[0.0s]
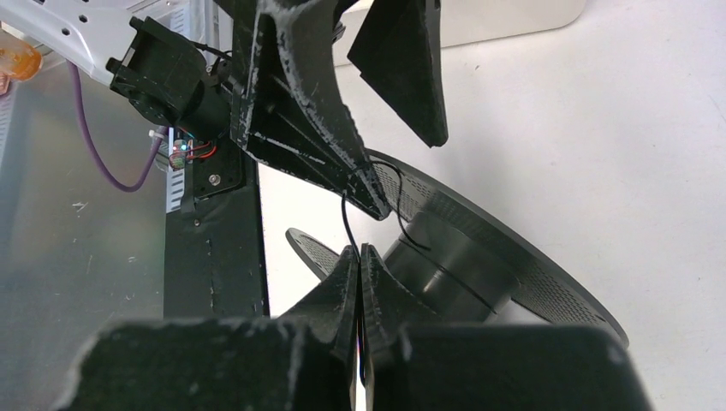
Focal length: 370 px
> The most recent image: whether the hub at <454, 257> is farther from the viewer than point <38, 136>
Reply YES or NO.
NO.
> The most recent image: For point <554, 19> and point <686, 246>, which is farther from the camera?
point <554, 19>
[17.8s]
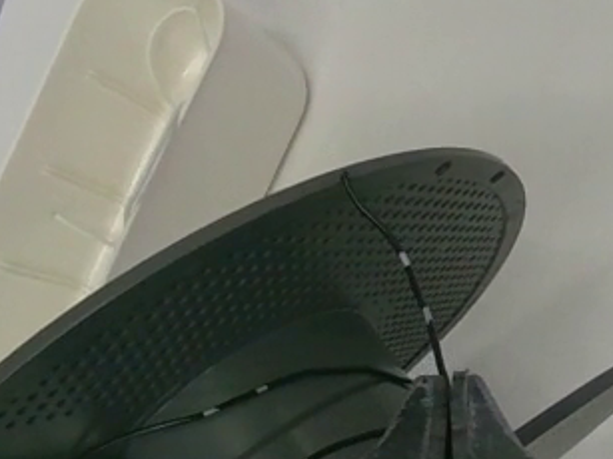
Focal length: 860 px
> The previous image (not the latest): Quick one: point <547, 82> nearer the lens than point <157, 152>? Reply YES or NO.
YES.
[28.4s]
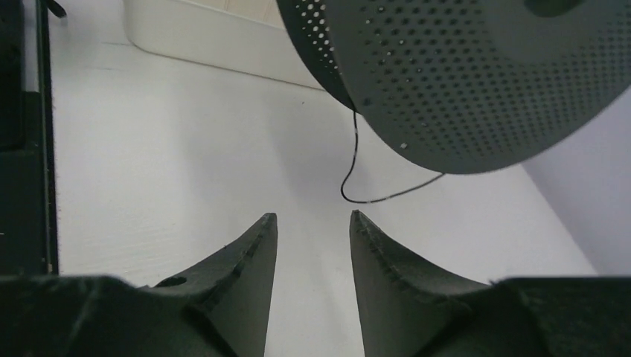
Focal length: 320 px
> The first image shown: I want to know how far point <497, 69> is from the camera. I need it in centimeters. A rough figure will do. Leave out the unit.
39
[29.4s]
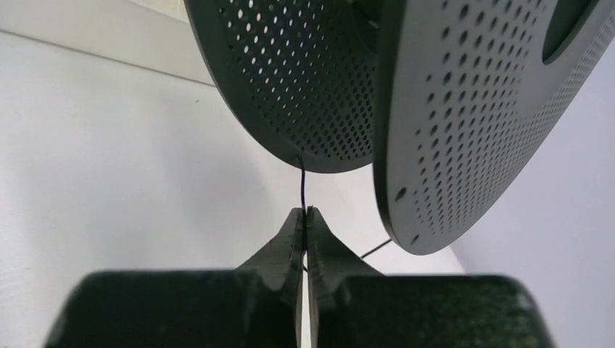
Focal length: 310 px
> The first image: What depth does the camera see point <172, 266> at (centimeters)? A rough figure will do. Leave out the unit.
44
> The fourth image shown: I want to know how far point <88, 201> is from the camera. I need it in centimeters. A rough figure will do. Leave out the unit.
25
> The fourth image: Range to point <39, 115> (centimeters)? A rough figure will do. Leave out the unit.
26
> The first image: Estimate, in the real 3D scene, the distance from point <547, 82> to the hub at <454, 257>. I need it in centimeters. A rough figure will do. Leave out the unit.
26
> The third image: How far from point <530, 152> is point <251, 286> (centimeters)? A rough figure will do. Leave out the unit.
15
